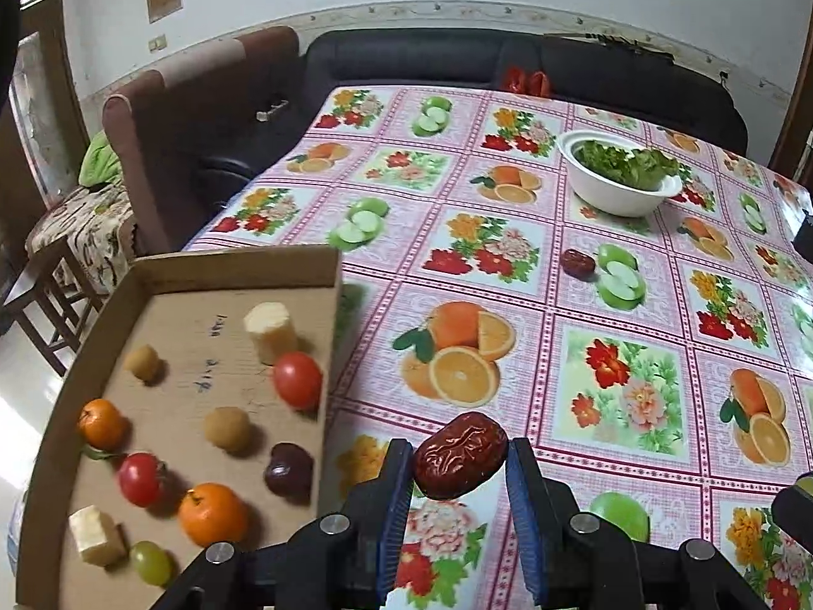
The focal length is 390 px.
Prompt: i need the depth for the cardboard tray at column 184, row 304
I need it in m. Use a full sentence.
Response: The range from the camera to the cardboard tray at column 184, row 304 is 0.270 meters.

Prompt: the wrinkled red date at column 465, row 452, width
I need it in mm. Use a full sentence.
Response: A grasp on the wrinkled red date at column 465, row 452 requires a jaw opening of about 20 millimeters.

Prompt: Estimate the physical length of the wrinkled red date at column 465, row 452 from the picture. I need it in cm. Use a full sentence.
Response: The overall length of the wrinkled red date at column 465, row 452 works out to 3.1 centimeters.

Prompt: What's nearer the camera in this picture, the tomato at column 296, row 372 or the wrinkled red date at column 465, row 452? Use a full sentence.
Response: In this photo, of the tomato at column 296, row 372 and the wrinkled red date at column 465, row 452, the one closer to the camera is the wrinkled red date.

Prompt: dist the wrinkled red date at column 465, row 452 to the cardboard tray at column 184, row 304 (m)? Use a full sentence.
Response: From the wrinkled red date at column 465, row 452 to the cardboard tray at column 184, row 304 it is 0.291 meters.

